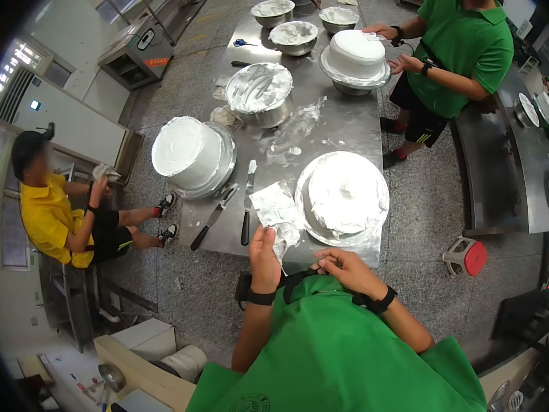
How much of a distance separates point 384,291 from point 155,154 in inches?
28.93

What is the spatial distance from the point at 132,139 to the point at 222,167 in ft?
5.747

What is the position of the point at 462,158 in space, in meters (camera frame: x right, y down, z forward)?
(1.561, -0.410, 1.201)

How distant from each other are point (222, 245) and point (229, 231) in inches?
2.41

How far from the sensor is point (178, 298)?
1.502 metres

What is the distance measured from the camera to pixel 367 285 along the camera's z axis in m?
0.367

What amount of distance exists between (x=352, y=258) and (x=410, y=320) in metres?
0.193

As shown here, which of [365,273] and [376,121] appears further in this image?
[376,121]

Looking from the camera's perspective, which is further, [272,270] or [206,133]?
[206,133]

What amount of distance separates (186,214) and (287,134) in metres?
0.512

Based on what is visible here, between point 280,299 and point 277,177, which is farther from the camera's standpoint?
point 277,177

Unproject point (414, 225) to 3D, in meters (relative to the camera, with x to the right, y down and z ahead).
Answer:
(1.034, 0.139, 1.307)

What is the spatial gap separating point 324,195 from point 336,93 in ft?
1.753

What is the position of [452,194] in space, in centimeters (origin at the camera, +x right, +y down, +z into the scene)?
(141.9, -9.8, 124.4)

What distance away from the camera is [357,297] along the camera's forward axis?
423 mm

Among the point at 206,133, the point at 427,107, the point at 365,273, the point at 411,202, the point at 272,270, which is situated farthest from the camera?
the point at 411,202

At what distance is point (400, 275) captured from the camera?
128.7 centimetres

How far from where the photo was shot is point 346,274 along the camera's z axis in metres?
0.388

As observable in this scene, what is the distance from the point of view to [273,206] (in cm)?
42.6

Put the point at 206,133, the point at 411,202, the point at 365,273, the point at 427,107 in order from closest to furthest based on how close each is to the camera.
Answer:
the point at 365,273, the point at 206,133, the point at 427,107, the point at 411,202

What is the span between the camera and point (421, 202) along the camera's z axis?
51.35 inches

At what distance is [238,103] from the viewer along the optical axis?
2.447ft

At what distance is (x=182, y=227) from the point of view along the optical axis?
0.807 m
